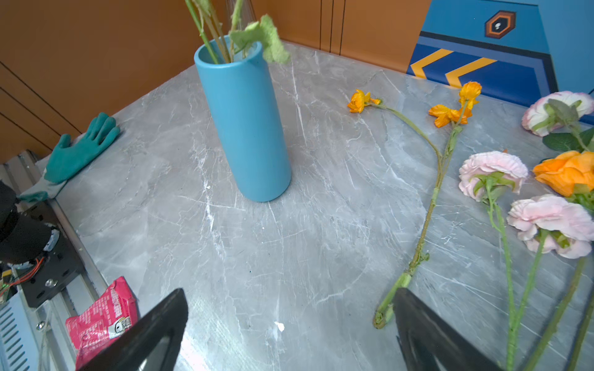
Q1. Would tapping the pink peony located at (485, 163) from the right move it closer to the middle of the image?
A1. yes

Q2. If this photo were mirrored by mistake, on which side of the pink peony would the vase appear, right or left?
A2. right

Q3. Moving straight from the camera at a steady speed, which of the vase or the pink peony would be reached sooner?
A3. the vase

Q4. Annotating this image, I draw a line starting at the gripper and ending at the vase. Does it head right or left?
A4. left

Q5. If a radar at the camera scanned the scene, which of the pink peony or the vase would give the longer echo delay?
A5. the pink peony

